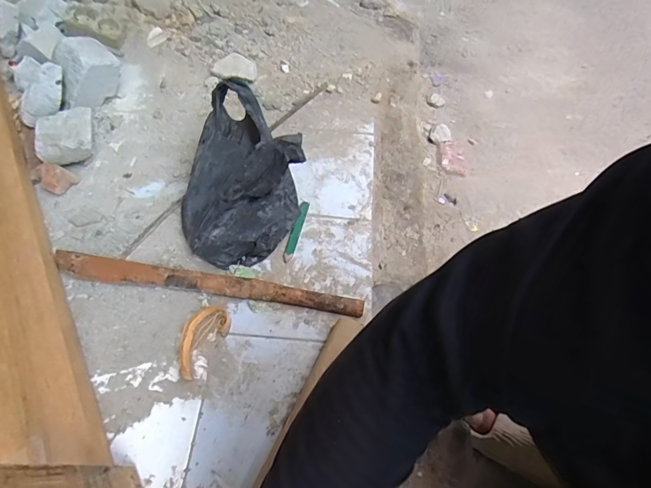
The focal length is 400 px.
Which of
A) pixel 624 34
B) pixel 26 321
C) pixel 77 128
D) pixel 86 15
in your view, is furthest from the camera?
pixel 624 34

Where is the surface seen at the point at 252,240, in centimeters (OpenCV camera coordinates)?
(-10.0, -0.5, 54.3)

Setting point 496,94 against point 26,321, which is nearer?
point 26,321

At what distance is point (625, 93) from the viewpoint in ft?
3.51

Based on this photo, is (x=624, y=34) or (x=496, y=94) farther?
(x=624, y=34)

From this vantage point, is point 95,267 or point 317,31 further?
point 317,31

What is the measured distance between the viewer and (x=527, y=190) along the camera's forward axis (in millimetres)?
841

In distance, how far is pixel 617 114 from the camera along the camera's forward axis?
3.302 feet

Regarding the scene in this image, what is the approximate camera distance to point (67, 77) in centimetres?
66.9

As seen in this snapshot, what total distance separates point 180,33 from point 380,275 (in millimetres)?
706

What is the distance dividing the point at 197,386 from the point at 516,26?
1307 millimetres

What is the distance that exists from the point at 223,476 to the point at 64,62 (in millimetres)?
682

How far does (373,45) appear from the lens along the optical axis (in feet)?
2.92

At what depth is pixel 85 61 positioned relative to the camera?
2.173 feet

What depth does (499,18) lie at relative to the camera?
47.61 inches

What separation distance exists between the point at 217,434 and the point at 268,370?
9.0cm

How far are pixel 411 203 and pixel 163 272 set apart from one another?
0.43 metres

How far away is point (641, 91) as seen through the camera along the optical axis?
1.08 m

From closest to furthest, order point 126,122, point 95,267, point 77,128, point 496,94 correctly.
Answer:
point 95,267 → point 77,128 → point 126,122 → point 496,94

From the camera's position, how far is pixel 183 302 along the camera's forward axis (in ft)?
1.75

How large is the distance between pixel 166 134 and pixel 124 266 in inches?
10.92

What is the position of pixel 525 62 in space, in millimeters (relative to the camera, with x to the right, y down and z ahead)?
(561, -508, 1116)

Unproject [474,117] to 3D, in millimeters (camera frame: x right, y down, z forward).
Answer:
(361, -306, 964)
